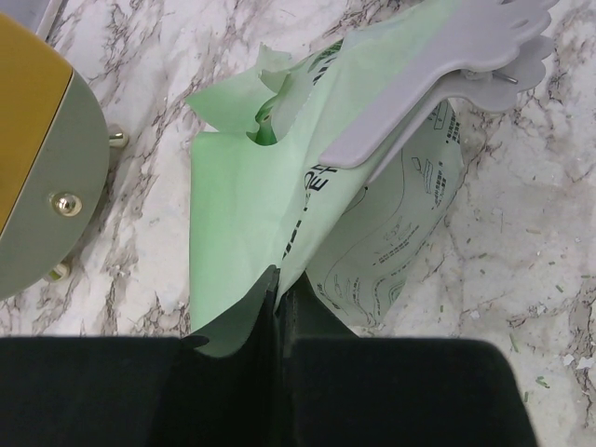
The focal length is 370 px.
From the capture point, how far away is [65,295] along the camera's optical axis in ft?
1.261

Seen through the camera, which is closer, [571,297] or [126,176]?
[571,297]

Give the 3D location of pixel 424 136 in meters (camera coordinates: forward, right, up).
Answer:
(0.202, 0.068, 0.051)

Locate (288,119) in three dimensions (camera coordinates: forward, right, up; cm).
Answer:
(19.6, -0.7, 5.8)

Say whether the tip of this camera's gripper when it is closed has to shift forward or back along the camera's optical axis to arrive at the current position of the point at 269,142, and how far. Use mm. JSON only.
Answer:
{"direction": "forward", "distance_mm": 42}

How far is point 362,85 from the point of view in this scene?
147 millimetres

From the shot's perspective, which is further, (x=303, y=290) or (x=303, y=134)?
(x=303, y=134)

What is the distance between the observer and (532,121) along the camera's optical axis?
291 millimetres

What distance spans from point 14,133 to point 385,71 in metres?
0.283

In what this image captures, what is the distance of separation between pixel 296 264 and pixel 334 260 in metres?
0.058

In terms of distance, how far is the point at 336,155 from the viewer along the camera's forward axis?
5.04 inches

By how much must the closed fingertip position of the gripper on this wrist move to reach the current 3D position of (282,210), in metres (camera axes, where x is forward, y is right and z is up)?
(0.003, -0.001, 0.026)

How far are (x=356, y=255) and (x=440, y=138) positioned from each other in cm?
8.8

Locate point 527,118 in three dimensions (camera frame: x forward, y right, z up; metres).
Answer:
(0.292, 0.183, 0.089)

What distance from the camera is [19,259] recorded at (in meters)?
0.312

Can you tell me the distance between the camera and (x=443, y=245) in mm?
295

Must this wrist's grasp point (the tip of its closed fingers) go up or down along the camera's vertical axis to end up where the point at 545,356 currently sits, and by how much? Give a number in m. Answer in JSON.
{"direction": "down", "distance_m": 0.075}

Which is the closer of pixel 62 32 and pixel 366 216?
pixel 366 216

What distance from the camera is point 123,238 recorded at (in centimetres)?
37.6

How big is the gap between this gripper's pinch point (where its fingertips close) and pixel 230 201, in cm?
4.3

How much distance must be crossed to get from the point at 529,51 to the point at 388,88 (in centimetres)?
5.3

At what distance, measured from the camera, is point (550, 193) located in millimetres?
280

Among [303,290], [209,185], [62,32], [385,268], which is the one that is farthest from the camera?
[62,32]

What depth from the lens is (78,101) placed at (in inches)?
12.23

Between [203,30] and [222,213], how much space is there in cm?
31.0

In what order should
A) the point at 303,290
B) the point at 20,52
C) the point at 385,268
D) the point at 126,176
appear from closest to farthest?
the point at 303,290, the point at 385,268, the point at 20,52, the point at 126,176

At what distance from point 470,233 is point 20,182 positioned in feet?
1.193
